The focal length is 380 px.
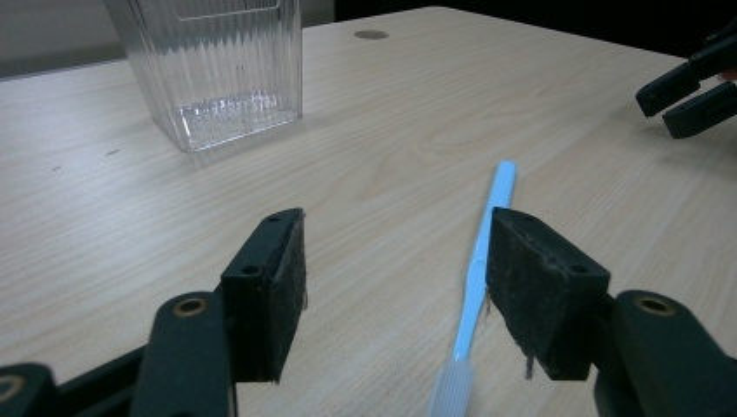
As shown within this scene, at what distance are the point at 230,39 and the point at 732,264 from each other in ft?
1.011

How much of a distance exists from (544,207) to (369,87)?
8.45 inches

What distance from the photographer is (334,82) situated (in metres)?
0.380

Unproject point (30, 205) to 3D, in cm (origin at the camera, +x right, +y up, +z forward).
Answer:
(-18.3, 0.1, 20.3)

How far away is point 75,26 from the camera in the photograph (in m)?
1.265

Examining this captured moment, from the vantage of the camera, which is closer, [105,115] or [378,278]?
[378,278]

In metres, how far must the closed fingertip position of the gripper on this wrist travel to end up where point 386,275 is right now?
0.069

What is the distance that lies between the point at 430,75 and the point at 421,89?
0.133 ft

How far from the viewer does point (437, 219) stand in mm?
212

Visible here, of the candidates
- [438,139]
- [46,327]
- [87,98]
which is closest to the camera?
[46,327]

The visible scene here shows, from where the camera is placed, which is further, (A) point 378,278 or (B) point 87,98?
(B) point 87,98

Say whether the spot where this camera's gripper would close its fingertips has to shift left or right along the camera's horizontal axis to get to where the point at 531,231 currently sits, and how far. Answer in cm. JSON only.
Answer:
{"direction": "right", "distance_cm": 2.6}

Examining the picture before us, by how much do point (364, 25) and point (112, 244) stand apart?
19.81 inches

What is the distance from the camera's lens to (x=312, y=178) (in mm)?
240

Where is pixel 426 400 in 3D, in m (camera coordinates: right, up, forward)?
(0.021, -0.068, 0.131)

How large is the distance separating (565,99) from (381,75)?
7.25 inches

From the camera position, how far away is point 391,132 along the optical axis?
296mm

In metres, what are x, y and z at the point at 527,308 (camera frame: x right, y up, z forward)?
(0.034, -0.021, 0.080)

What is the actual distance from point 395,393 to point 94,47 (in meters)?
1.673

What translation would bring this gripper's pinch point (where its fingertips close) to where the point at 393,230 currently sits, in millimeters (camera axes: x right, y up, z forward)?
(4, -5, 91)

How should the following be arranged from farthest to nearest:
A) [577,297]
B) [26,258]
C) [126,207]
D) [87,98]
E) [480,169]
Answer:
[87,98] > [480,169] > [126,207] > [26,258] > [577,297]

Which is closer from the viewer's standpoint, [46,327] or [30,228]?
[46,327]

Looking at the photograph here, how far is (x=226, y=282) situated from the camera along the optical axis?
6.7 centimetres

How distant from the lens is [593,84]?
39.8 centimetres

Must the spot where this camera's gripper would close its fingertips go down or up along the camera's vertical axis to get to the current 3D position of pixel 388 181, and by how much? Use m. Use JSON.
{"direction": "up", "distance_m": 0.023}

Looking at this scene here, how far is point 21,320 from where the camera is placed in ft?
0.483

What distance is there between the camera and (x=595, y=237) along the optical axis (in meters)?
0.205
